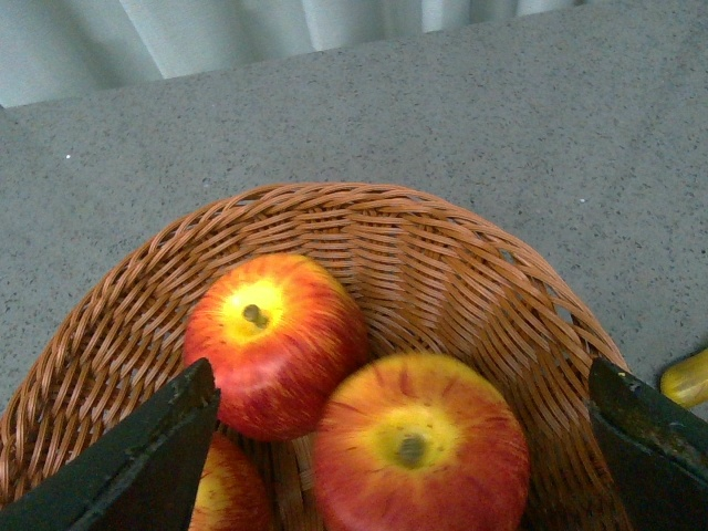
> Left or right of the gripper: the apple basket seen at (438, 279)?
right
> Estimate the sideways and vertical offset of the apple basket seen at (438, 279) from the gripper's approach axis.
right 3.0 cm; down 3.5 cm
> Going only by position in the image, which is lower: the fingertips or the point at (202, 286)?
the fingertips
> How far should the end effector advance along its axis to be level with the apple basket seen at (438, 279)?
about 9.7 cm
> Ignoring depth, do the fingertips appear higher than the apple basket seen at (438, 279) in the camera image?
no
